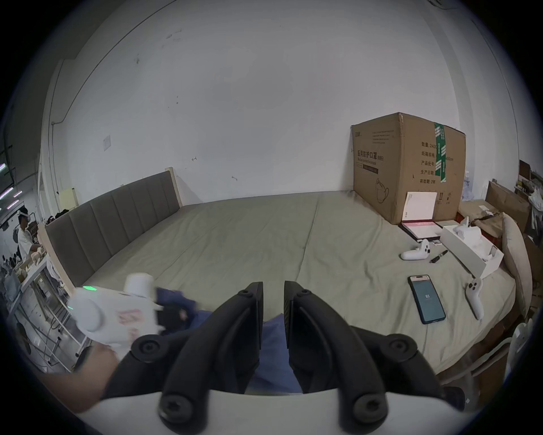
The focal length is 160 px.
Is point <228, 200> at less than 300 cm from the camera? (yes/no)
Yes.
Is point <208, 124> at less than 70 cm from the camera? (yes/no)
No.
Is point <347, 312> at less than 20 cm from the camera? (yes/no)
No.
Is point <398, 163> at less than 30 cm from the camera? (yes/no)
No.
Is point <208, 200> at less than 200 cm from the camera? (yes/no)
Yes.
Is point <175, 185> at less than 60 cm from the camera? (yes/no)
No.
